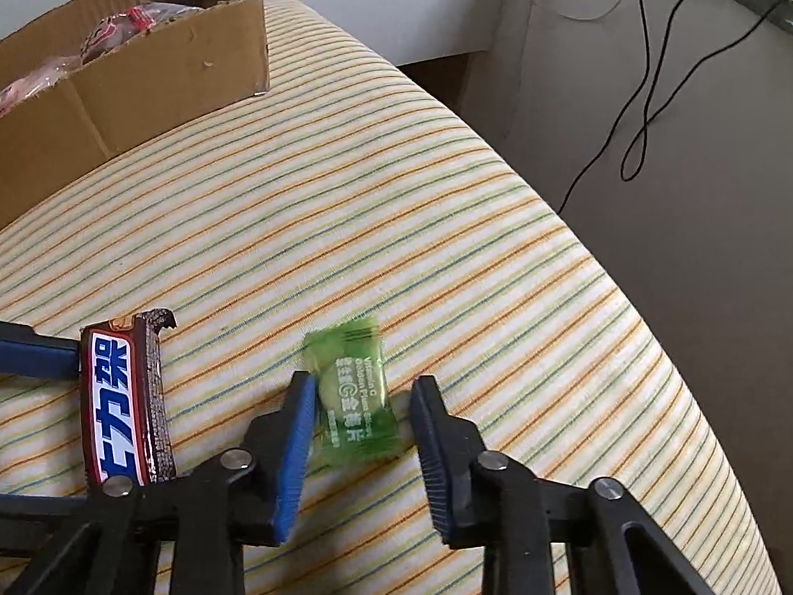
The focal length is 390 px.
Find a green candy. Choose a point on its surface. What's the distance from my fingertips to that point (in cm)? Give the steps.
Where the fingertips would meet: pixel (362, 393), depth ≈ 12.9 cm
Green candy: pixel (343, 357), depth ≈ 12.1 cm
Ahead = object depth - fingertip depth = 12.1 - 12.9 = -0.8 cm
Right of the fingertips ≈ -0.6 cm
Down from the fingertips ≈ -1.4 cm
Distance = sqrt(ahead^2 + right^2 + down^2) = sqrt((-0.8)^2 + (-0.6)^2 + (-1.4)^2) = 1.7 cm
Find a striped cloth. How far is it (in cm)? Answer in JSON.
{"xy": [329, 198], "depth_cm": 16.1}
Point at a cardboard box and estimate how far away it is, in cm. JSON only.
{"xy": [191, 66], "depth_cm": 15.8}
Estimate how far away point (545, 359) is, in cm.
13.1
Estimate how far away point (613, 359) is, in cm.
13.1
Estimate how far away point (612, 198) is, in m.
0.414
